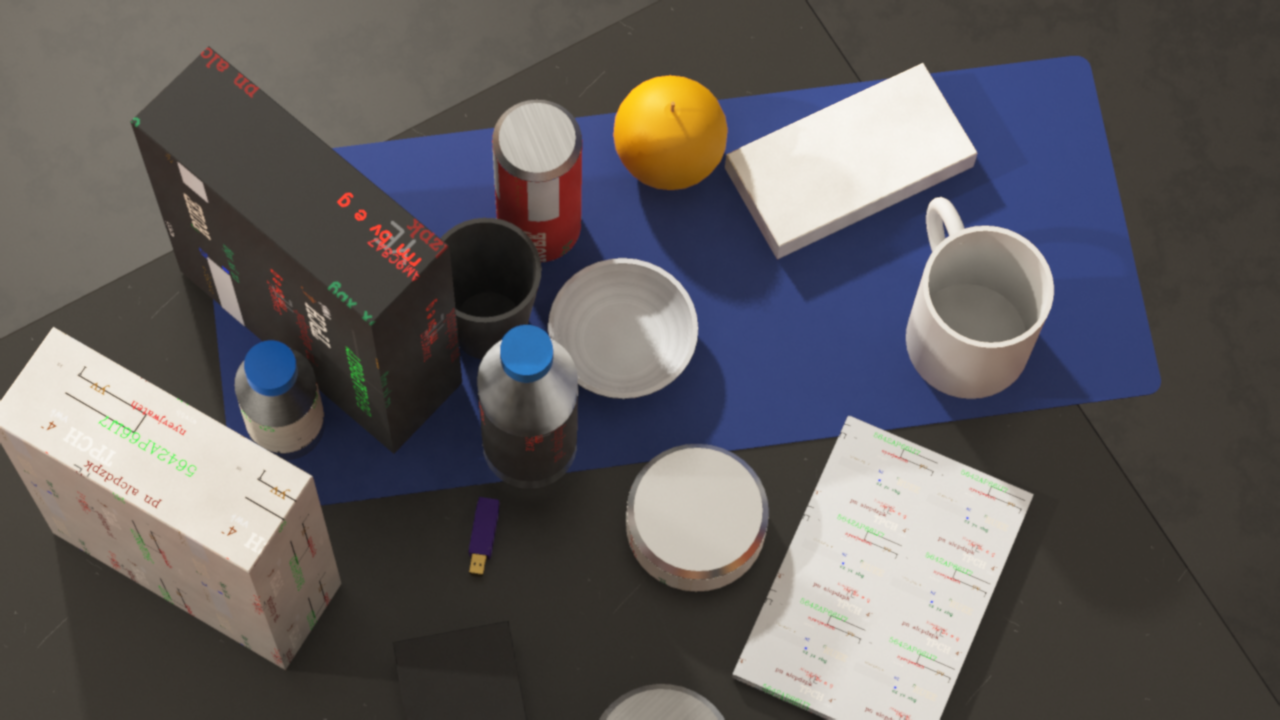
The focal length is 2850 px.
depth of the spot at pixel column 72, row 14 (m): 2.74
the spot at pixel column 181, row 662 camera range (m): 1.70
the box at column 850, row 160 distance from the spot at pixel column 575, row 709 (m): 0.39
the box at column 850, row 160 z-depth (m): 1.80
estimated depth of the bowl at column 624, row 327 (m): 1.78
